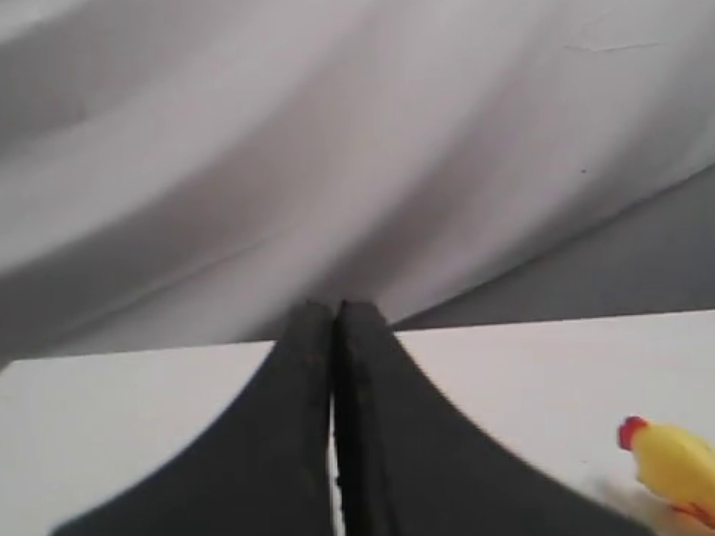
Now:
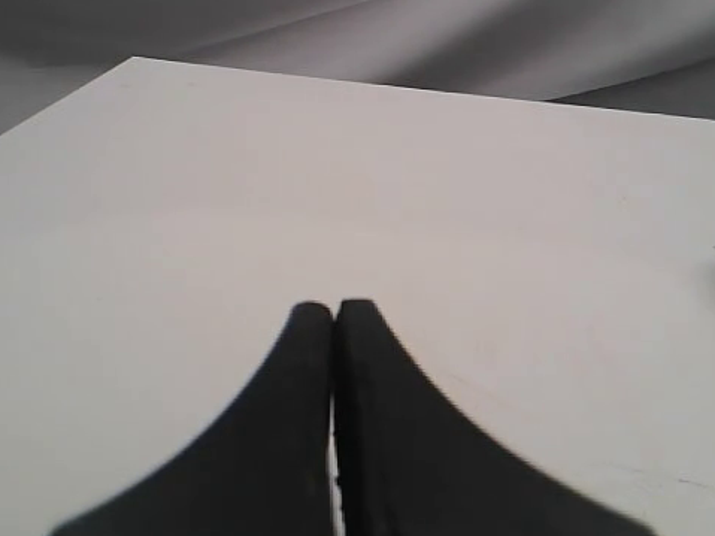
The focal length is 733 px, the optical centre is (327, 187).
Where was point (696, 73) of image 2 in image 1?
[540, 267]
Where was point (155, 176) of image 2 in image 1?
[46, 504]
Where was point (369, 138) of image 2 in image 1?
hidden
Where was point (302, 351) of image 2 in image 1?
on the gripper
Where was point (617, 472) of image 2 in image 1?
out of view
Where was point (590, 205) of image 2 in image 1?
hidden
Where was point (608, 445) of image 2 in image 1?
out of view
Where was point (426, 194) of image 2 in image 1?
hidden
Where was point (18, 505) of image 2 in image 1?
out of view
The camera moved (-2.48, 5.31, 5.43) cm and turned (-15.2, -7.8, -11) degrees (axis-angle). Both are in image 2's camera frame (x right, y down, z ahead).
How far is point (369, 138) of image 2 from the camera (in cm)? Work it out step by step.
Match in image 1: hidden, so can't triangulate
Depth by eye ≈ 63.2 cm
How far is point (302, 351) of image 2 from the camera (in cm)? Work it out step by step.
Match in image 1: it moves with the camera, so can't triangulate
Depth by eye ≈ 9.7 cm
